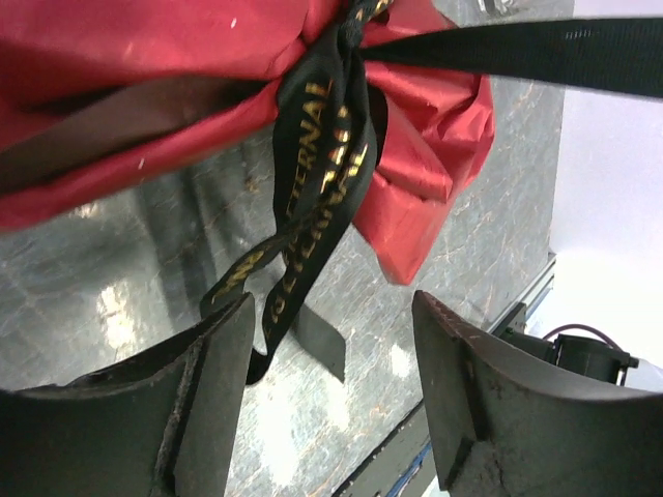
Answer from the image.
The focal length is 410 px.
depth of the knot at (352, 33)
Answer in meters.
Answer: 0.128 meters
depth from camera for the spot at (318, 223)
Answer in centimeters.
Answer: 13.3 centimeters
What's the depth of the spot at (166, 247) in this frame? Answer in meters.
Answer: 0.174 meters
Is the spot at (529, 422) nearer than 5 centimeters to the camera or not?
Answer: No
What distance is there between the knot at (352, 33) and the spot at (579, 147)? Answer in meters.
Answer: 0.689 meters
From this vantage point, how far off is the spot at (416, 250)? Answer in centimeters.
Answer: 18.1 centimeters
